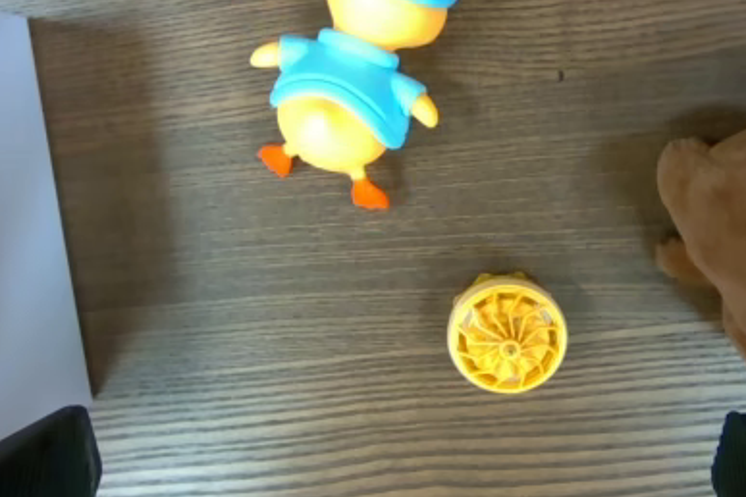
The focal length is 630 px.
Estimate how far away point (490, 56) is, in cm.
27.7
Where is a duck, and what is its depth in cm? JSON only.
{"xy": [346, 99], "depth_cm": 23.6}
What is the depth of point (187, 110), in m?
0.289
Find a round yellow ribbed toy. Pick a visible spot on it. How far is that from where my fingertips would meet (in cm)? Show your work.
Where the fingertips would meet: at (409, 439), depth ≈ 9.5 cm
Round yellow ribbed toy: at (507, 324), depth ≈ 26.7 cm
Ahead = object depth - fingertip depth = 26.7 - 9.5 = 17.2 cm
Right of the fingertips ≈ 4.2 cm
Down from the fingertips ≈ 1.4 cm
Distance = √(ahead² + right² + down²) = √(17.2² + 4.2² + 1.4²) = 17.8 cm
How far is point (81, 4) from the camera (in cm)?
28.5
